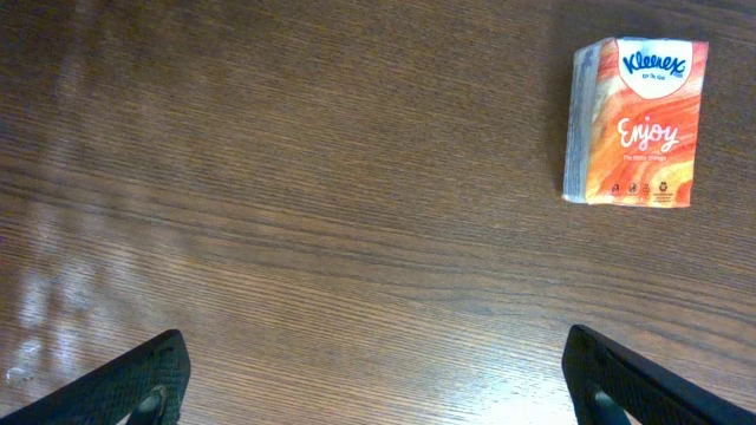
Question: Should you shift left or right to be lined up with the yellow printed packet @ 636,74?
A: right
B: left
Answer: A: right

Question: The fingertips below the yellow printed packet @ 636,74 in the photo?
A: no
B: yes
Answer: B: yes

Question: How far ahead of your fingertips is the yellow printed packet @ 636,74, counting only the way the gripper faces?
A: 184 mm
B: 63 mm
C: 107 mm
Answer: C: 107 mm

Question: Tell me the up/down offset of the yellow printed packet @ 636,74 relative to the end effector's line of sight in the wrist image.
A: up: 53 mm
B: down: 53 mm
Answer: A: up: 53 mm

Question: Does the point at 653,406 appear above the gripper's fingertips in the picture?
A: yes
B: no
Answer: B: no

